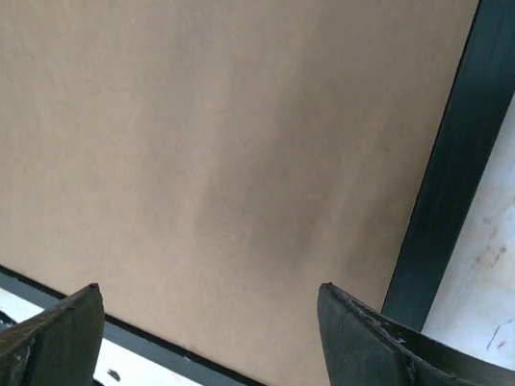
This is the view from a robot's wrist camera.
What's the distance from the claw tips to the brown cardboard sheet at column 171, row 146? Report lengths in inches. Round it. Reply in plain English.
Answer: I estimate 3 inches.
